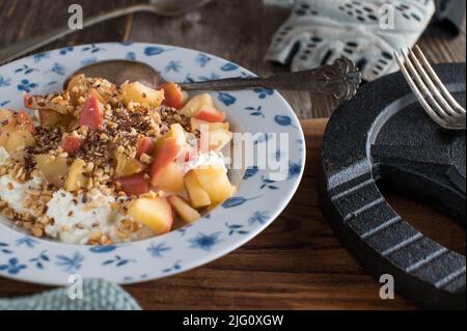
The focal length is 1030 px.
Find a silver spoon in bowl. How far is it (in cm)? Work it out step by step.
Location: (304, 80)
Endpoints: (72, 74), (360, 80)
Apparent span = sqrt((360 - 72)^2 + (80 - 74)^2) = 288 px
Physical span ≈ 17.5 cm
Distance from the camera = focal length * physical span / apparent span = 1030 * 17.5 / 288 = 62.6 cm
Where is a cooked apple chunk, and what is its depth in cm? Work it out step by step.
Location: (153, 214)
Endpoints: (130, 204), (172, 222)
Apparent span = sqrt((172 - 130)^2 + (222 - 204)^2) = 46 px
Physical span ≈ 2.4 cm
Distance from the camera = focal length * physical span / apparent span = 1030 * 2.4 / 46 = 53.7 cm
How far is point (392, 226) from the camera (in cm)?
55.4
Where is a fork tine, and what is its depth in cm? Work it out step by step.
Location: (417, 90)
Endpoints: (394, 51), (443, 127)
Apparent span = sqrt((443 - 394)^2 + (127 - 51)^2) = 90 px
Physical span ≈ 5.4 cm
Distance from the camera = focal length * physical span / apparent span = 1030 * 5.4 / 90 = 61.8 cm
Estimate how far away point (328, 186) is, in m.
0.579
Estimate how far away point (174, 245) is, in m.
0.533
